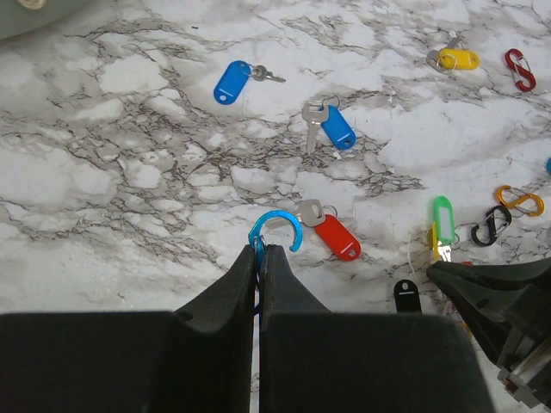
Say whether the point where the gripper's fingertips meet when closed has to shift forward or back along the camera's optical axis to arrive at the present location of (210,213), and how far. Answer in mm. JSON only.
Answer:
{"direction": "forward", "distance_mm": 141}

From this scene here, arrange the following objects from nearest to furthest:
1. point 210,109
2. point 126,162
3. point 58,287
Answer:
point 58,287 < point 126,162 < point 210,109

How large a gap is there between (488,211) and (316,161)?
0.580 ft

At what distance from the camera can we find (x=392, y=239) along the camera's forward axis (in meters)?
0.308

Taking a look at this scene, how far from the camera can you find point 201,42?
0.323 metres

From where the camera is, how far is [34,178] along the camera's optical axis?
27.5cm

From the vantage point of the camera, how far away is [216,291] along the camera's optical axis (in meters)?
0.092

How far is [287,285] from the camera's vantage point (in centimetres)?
9.6

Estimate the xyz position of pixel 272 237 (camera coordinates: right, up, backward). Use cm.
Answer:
(-0.5, -2.3, -29.3)

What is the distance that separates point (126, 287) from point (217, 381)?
24.2 cm

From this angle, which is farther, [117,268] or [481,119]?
[481,119]

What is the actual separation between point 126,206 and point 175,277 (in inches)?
2.87

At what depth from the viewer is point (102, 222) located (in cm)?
27.6

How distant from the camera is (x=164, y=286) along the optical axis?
272 mm

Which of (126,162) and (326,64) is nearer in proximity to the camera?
(126,162)

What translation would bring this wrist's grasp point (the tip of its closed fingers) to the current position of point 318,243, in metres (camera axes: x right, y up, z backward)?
(0.043, -0.010, -0.149)

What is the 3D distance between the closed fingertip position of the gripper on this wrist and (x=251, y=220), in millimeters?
146

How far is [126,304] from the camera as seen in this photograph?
26.5 cm

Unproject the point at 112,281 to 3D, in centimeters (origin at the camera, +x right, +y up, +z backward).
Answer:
(-13.3, -5.6, -26.7)

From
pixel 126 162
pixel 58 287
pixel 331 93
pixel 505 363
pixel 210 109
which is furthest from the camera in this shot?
pixel 331 93

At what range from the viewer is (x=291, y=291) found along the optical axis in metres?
0.091

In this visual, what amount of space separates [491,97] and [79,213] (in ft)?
1.376

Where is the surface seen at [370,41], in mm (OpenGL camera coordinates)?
(97, 178, -352)

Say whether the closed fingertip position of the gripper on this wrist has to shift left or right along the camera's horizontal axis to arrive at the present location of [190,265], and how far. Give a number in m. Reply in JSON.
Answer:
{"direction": "left", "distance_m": 0.065}

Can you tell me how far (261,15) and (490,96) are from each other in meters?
0.257

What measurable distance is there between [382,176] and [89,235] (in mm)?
263

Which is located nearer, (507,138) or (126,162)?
(126,162)
